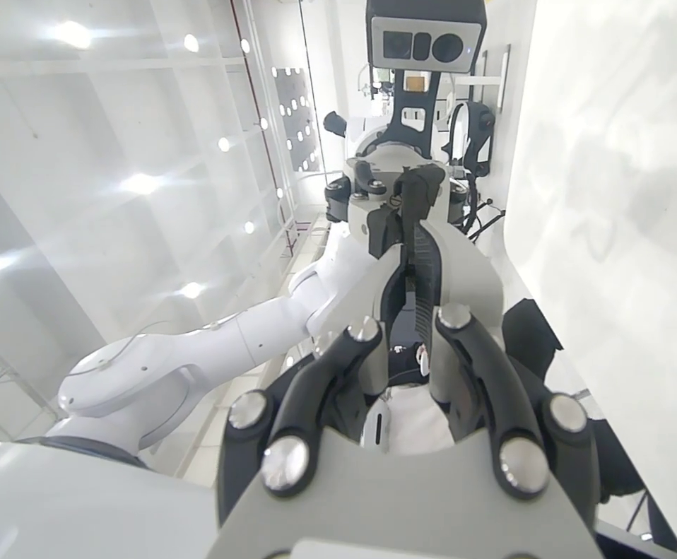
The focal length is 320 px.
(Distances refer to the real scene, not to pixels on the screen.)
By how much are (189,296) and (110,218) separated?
145.6 centimetres

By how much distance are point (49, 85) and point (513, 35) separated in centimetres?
449.7

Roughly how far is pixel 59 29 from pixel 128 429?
5.062 meters

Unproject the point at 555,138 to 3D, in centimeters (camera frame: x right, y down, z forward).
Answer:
(24.3, -15.8, 29.2)

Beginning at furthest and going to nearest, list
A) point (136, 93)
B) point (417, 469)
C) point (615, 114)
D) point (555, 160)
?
1. point (136, 93)
2. point (555, 160)
3. point (615, 114)
4. point (417, 469)

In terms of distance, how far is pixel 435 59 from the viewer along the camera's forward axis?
16.4 centimetres

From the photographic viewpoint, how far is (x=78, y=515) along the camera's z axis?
1.105 feet

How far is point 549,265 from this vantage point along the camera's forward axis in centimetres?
32.7

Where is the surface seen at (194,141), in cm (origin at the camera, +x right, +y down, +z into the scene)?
(-210.8, -215.2, 520.0)

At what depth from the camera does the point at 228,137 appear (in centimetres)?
573.1

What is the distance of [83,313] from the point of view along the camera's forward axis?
428.9cm

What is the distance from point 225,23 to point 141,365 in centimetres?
713.2

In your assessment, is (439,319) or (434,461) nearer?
(434,461)

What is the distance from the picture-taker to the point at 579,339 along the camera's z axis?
0.903 feet

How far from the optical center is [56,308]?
4.073m

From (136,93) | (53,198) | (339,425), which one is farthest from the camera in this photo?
(136,93)

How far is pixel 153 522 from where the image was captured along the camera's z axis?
0.351 meters

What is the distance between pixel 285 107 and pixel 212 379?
23.378 ft

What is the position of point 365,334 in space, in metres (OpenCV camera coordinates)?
(0.009, 0.014, 0.088)

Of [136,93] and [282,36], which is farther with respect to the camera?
[282,36]

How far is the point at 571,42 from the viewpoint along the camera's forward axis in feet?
0.815

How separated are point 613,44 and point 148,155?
535.1cm

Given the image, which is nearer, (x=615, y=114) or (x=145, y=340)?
(x=615, y=114)
